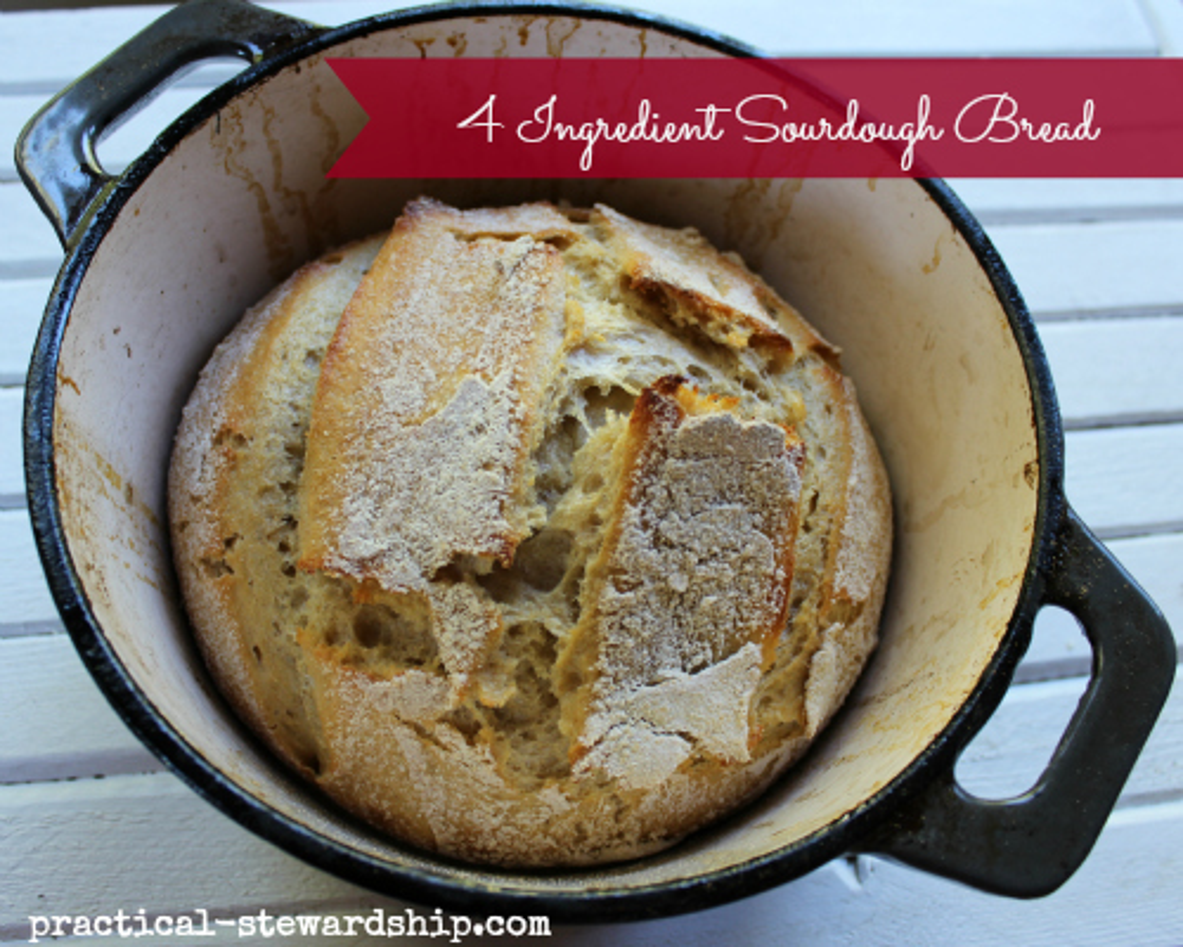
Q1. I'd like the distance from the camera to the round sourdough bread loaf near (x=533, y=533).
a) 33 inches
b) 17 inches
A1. b) 17 inches

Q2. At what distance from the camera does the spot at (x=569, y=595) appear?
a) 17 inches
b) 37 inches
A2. a) 17 inches

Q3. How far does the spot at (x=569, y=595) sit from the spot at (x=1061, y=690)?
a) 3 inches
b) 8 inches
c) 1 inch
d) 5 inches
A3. b) 8 inches

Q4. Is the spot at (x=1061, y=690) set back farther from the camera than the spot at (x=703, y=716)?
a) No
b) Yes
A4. b) Yes

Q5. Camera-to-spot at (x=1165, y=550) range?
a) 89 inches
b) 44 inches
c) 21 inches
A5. c) 21 inches

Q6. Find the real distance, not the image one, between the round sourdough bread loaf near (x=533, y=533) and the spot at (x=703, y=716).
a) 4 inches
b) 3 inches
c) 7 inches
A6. b) 3 inches

